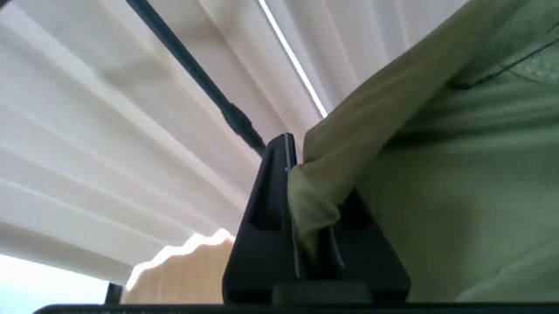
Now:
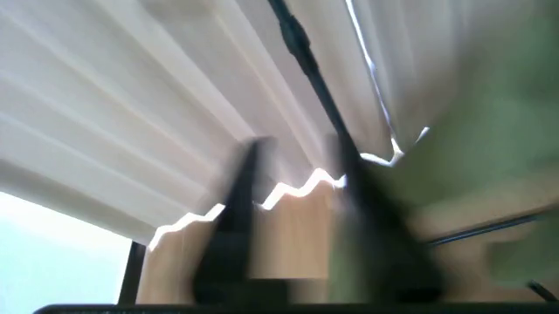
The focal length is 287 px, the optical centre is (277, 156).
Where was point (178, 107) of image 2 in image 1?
[144, 161]
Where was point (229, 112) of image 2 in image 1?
[194, 164]
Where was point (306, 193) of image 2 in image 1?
hidden
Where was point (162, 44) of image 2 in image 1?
[124, 111]
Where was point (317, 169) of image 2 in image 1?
hidden
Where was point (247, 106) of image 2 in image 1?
[211, 158]
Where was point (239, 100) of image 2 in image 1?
[203, 153]
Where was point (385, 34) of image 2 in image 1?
[332, 93]
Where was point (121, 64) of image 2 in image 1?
[87, 127]
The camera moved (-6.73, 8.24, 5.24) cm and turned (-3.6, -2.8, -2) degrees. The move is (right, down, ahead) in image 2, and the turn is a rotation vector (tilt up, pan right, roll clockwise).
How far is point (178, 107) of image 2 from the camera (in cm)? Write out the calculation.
Match in image 1: (144, 161)
Lens distortion: small
Corrected for the turn = (144, 161) rotated by (3.6, 2.8, 2) degrees = (161, 139)
Shift in y = 139 − 107 = 32 px
Pixels from centre = 139 − 156 = -17 px
Depth = (focal length × move down − pixels from centre × move ahead) / shift = (287 × 8.24 − (-17) × 5.24) / 32 = (2364.88 − (-89.08)) / 32 = 2453.96 / 32 = 76.7 cm
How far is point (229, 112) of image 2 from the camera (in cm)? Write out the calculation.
Match in image 1: (194, 164)
Lens distortion: small
Corrected for the turn = (194, 164) rotated by (3.6, 2.8, 2) degrees = (209, 143)
Shift in y = 143 − 112 = 31 px
Pixels from centre = 143 − 156 = -13 px
Depth = (focal length × move down − pixels from centre × move ahead) / shift = (287 × 8.24 − (-13) × 5.24) / 31 = (2364.88 − (-68.12)) / 31 = 2433 / 31 = 78.5 cm
